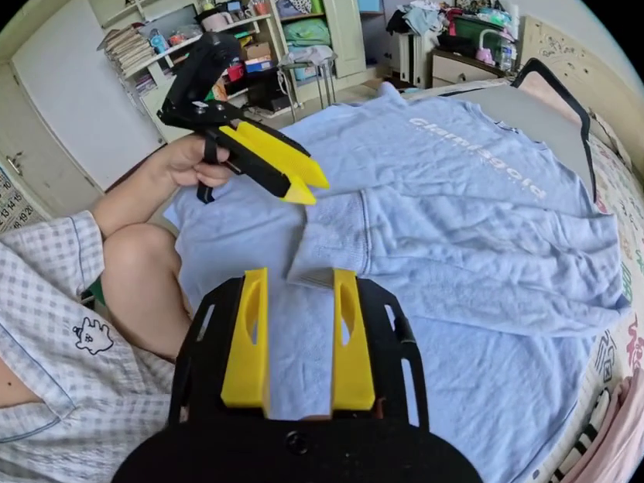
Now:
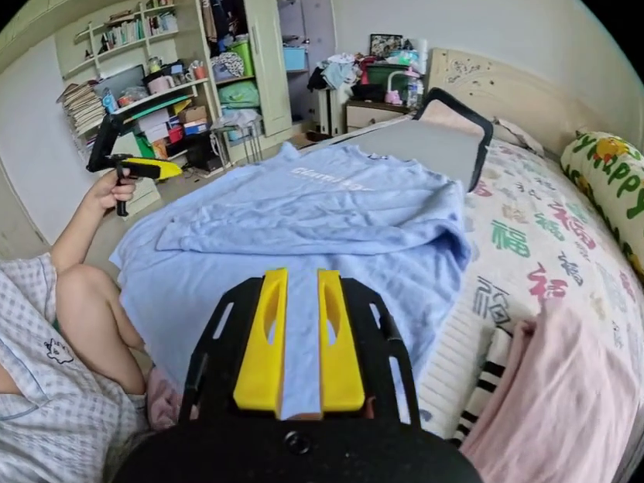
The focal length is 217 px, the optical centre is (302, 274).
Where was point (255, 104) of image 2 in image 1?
[326, 42]
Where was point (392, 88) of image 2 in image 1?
[484, 46]
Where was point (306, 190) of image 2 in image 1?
[439, 151]
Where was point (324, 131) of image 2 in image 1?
[404, 78]
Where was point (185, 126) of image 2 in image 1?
[246, 64]
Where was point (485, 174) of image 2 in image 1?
[598, 181]
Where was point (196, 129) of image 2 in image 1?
[259, 67]
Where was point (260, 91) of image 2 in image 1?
[331, 30]
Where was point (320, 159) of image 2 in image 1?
[439, 113]
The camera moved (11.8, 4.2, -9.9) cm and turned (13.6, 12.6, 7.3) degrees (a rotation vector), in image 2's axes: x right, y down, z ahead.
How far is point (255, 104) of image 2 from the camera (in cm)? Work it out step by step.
In image 1: (326, 42)
Lens distortion: too large to triangulate
Depth ~ 182.6 cm
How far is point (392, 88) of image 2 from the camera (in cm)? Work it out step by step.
In image 1: (484, 46)
Lens distortion: too large to triangulate
Depth ~ 129.9 cm
